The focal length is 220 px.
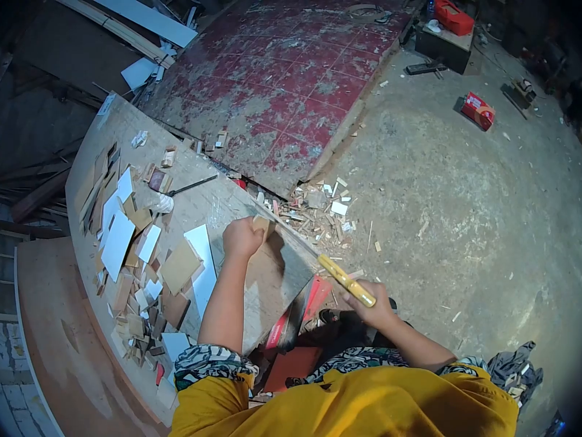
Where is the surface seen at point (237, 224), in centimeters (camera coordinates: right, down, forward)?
(-11.6, 1.2, 48.0)

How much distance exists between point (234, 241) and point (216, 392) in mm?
308

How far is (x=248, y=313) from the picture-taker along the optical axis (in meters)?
0.59

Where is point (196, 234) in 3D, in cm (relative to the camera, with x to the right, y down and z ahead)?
(-30.8, 5.2, 68.2)

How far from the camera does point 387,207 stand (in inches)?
47.08

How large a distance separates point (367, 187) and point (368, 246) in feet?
1.11

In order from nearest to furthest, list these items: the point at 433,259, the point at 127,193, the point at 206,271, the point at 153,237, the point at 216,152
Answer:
1. the point at 206,271
2. the point at 153,237
3. the point at 127,193
4. the point at 433,259
5. the point at 216,152

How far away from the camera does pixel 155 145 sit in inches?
34.39

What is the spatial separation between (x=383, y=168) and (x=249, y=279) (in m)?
1.03

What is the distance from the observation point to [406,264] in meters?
1.11

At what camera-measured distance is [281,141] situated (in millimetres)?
1342

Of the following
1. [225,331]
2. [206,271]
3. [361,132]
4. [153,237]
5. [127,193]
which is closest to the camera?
[225,331]

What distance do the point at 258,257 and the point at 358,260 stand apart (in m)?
0.78

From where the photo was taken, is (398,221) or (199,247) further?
(398,221)

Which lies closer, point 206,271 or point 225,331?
point 225,331

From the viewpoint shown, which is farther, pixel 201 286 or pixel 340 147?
pixel 340 147

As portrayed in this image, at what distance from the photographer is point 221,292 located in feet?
1.29

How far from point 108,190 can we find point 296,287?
1126 millimetres

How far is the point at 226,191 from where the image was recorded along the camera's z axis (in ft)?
2.25

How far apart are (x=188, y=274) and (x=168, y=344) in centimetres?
29.3

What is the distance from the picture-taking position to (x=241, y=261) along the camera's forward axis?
44.4 cm

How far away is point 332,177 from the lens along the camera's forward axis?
1.33 meters

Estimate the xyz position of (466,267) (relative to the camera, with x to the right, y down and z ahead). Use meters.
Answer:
(1.024, 0.270, 0.982)
